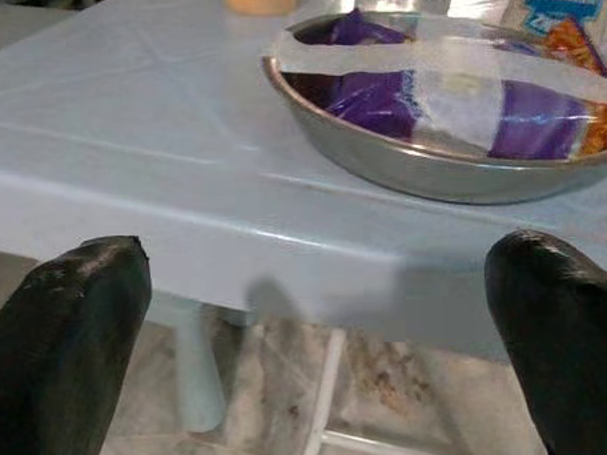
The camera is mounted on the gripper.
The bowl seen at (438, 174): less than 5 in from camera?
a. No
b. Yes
a.
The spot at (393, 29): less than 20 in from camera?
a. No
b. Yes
b.
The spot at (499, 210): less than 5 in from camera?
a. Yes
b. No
b.
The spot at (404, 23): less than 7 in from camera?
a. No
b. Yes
a.
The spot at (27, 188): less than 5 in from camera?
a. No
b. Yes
a.
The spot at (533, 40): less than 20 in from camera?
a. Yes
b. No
a.
